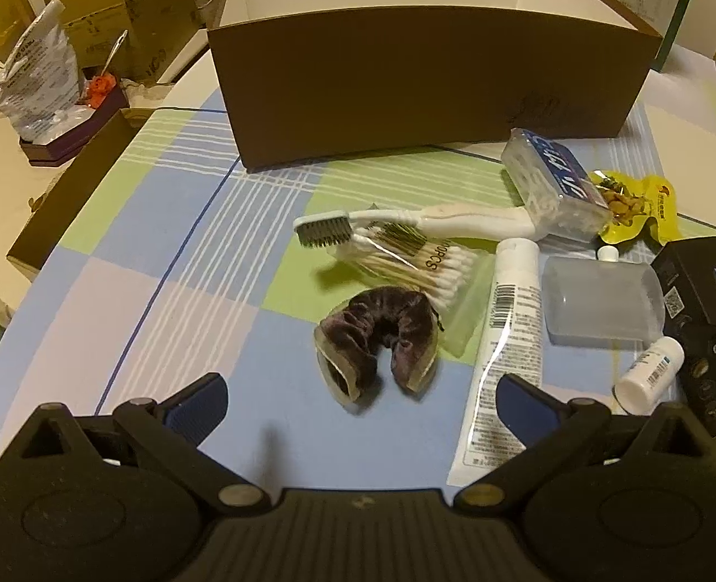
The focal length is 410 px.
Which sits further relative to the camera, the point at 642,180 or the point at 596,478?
the point at 642,180

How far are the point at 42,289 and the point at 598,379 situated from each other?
0.374m

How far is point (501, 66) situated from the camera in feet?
0.772

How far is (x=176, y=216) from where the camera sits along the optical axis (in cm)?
26.9

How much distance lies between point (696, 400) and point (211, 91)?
0.462m

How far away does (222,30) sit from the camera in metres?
0.187

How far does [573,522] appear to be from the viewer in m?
0.050

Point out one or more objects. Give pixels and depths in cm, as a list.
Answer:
- dark scrunchie [380,330]: 20.8 cm
- tabletop [156,311]: 23.1 cm
- brown container [422,73]: 23.6 cm

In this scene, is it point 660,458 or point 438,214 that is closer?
point 660,458

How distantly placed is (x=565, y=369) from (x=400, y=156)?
18.9 cm

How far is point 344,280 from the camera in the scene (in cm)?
24.1

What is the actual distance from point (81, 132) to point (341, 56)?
2.573ft

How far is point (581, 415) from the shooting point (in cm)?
8.4

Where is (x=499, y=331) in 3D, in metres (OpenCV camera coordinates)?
(0.072, 0.021, 0.202)

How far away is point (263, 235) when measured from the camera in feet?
0.849

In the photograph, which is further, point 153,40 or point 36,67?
point 153,40

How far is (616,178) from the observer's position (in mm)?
273

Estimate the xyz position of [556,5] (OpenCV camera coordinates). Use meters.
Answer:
(0.212, -0.303, 0.326)
